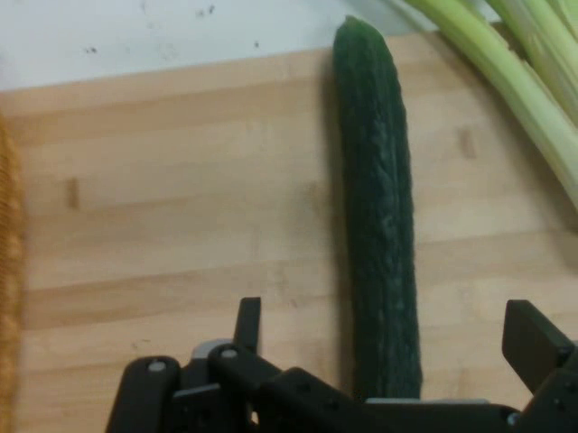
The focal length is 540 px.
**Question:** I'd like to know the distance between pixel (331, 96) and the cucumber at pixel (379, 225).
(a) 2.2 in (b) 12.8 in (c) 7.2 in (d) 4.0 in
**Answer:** d

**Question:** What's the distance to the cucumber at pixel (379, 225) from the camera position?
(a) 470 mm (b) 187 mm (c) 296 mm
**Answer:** c

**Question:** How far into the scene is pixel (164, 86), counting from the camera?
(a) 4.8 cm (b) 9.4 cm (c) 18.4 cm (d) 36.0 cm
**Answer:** d

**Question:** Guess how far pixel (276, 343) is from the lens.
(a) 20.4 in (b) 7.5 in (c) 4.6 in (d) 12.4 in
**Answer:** d

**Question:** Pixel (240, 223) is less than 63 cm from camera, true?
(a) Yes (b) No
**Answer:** a

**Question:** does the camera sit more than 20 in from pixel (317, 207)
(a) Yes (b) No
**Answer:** b

